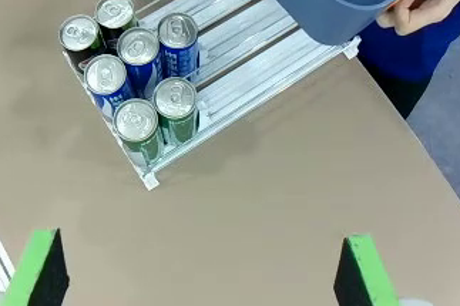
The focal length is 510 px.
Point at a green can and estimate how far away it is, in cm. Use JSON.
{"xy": [175, 96], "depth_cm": 59.8}
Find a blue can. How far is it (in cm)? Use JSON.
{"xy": [106, 74], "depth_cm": 60.6}
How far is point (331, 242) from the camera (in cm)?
67.1
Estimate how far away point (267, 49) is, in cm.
76.9
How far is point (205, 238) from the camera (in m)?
0.678
